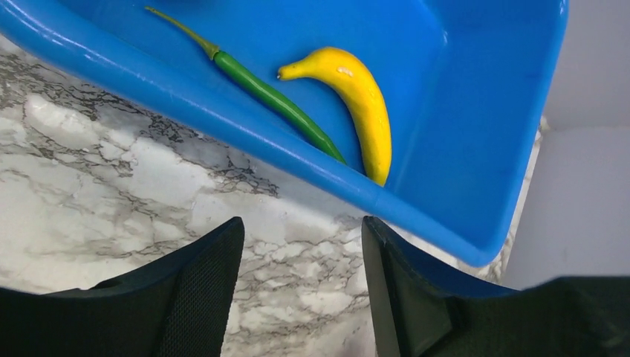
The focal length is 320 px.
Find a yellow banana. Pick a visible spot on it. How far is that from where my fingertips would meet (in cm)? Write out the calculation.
Where the fingertips would meet: at (302, 222), depth ≈ 14.9 cm
Yellow banana: at (331, 65), depth ≈ 27.5 cm
Forward = object depth - fingertip depth = 27.5 - 14.9 = 12.6 cm
Right of the fingertips ≈ 1.9 cm
Down from the fingertips ≈ -11.9 cm
Straight-line distance = sqrt(forward^2 + right^2 + down^2) = sqrt(12.6^2 + 1.9^2 + (-11.9)^2) = 17.4 cm
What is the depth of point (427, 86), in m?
0.397
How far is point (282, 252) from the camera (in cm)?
30.7
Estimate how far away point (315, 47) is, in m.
0.297
